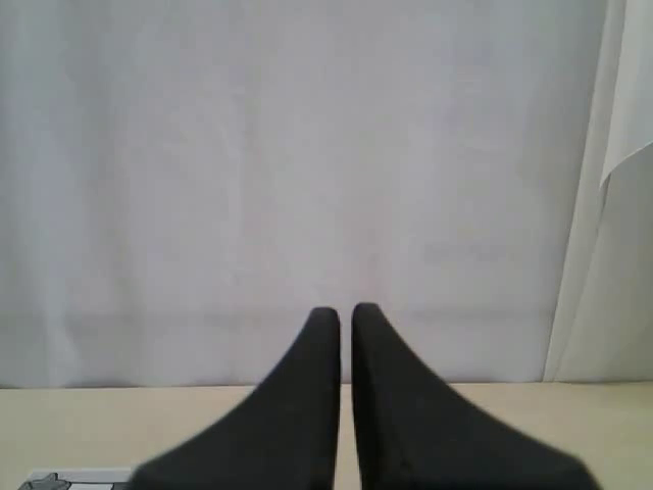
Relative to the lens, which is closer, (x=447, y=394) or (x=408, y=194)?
(x=447, y=394)

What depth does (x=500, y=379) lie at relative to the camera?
76.0 cm

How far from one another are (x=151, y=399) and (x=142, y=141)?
36.3 cm

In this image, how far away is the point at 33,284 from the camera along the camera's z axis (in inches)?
28.60

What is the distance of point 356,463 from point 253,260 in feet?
0.971

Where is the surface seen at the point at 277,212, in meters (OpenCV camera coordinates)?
(-0.068, -0.017, 0.703)

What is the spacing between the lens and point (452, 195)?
70.0 cm

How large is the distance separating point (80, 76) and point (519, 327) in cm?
70.3

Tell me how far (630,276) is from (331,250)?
1.394ft

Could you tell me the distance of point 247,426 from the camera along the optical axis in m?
0.067

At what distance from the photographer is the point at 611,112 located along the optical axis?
659 mm

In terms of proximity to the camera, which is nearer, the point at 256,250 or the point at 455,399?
the point at 455,399

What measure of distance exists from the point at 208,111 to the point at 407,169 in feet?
0.922

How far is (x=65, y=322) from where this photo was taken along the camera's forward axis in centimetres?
73.9

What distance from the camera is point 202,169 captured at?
692mm

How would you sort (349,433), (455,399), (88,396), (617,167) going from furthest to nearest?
(88,396), (617,167), (349,433), (455,399)

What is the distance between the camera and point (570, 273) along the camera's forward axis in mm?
719

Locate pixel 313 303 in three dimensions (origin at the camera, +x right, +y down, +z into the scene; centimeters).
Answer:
(-1.7, 11.5, 73.2)

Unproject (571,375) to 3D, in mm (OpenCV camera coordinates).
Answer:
(367, 223, 755)

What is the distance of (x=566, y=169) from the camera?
0.693m

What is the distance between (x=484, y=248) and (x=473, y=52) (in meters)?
0.267

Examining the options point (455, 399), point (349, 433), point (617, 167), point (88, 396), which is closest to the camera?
point (455, 399)
